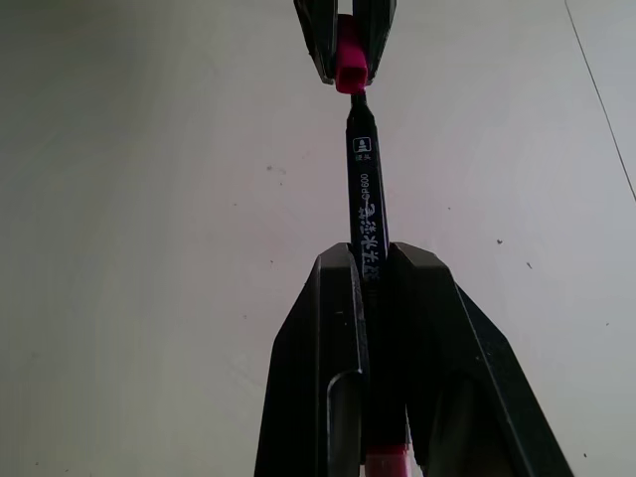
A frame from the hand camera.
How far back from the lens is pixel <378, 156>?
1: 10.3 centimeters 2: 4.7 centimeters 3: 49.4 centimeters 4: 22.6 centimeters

1

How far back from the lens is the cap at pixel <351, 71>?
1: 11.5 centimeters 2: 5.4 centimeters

1

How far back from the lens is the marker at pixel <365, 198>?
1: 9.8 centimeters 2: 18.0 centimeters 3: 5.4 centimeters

1

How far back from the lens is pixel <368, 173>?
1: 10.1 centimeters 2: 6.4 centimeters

1

